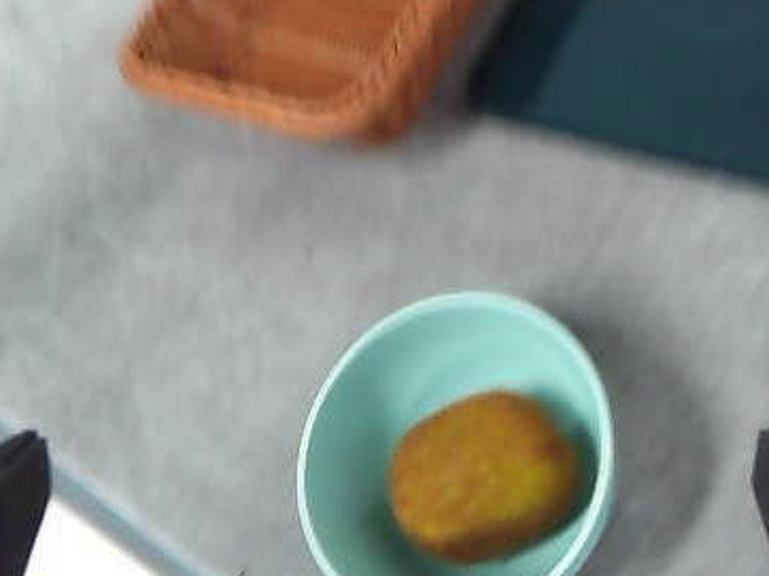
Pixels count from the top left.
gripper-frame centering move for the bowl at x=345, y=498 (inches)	0.9 left / 6.1 down
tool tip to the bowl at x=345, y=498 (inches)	10.0
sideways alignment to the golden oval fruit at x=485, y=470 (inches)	1.1 right
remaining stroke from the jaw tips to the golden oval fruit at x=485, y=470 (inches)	7.1
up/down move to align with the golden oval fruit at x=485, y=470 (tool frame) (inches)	5.1 down
